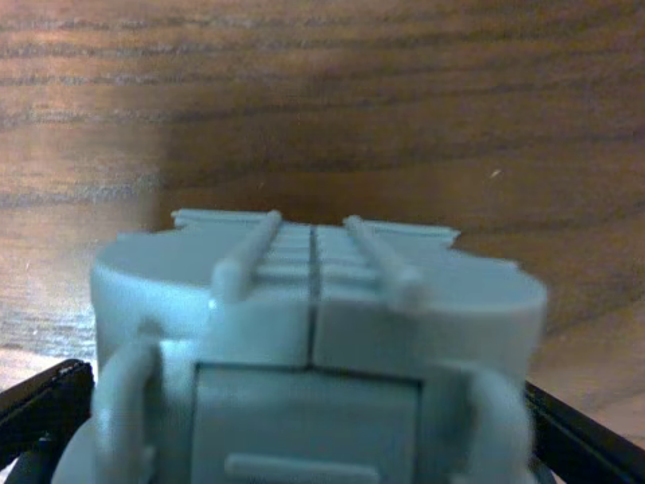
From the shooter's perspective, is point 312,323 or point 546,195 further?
point 546,195

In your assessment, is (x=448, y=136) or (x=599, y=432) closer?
(x=599, y=432)

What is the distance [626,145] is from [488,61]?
0.116ft

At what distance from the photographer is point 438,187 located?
99 millimetres

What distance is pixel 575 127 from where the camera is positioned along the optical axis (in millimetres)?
98

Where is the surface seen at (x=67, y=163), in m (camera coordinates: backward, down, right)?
(-0.095, -0.018, -0.059)

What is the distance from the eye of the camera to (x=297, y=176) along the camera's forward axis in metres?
0.098

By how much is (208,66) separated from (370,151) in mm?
40

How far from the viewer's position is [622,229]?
102 mm

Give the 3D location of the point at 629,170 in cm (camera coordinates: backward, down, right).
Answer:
(-10.0, -1.6, 6.6)

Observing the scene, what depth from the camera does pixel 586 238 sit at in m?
0.102

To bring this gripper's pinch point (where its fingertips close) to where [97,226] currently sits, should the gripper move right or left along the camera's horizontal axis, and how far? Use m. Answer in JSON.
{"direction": "left", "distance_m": 0.044}

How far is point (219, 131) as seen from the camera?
0.095 metres

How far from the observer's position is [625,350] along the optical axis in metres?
0.107

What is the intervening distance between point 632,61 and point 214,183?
0.093m

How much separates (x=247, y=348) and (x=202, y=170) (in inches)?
2.27

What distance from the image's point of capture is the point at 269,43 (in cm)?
9.3

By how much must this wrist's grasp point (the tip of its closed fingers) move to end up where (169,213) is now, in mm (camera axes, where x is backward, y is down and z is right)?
(-3, -41, -27)

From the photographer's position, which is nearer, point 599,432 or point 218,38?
point 599,432

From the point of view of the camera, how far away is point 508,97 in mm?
96

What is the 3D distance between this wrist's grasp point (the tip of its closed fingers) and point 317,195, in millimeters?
46

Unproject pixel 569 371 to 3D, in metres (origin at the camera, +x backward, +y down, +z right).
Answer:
(-0.108, 0.031, 0.058)

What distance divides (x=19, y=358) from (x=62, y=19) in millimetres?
81
